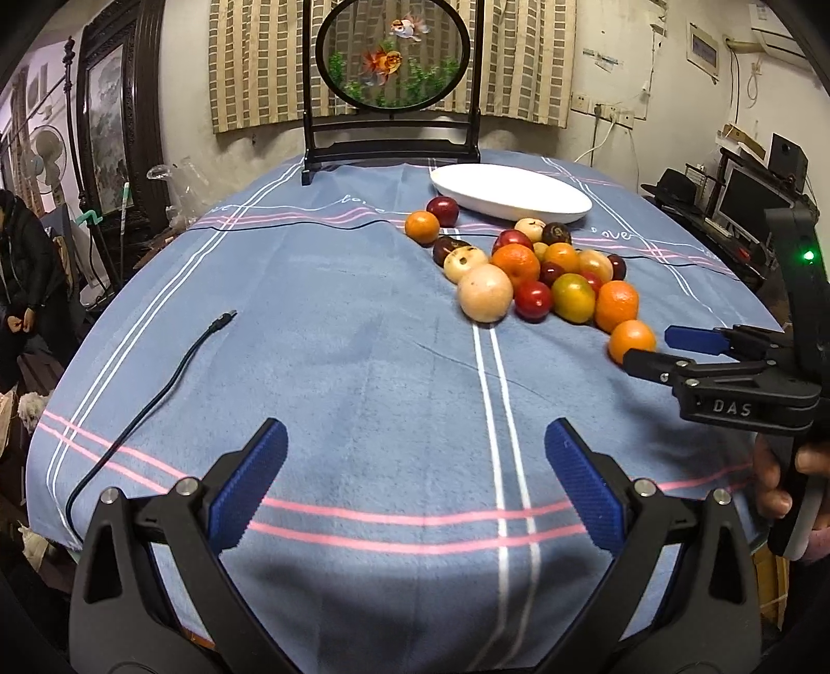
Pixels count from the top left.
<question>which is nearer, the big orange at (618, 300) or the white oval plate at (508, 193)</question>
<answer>The big orange</answer>
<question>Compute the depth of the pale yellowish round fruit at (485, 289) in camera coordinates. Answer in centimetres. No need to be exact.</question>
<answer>Around 23 centimetres</answer>
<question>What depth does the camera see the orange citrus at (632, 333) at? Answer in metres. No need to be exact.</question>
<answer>Around 0.19 metres</answer>
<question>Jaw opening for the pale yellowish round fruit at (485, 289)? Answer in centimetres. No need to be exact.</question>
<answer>Around 4 centimetres</answer>
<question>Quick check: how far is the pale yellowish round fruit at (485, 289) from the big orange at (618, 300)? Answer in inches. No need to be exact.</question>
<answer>Around 4 inches</answer>
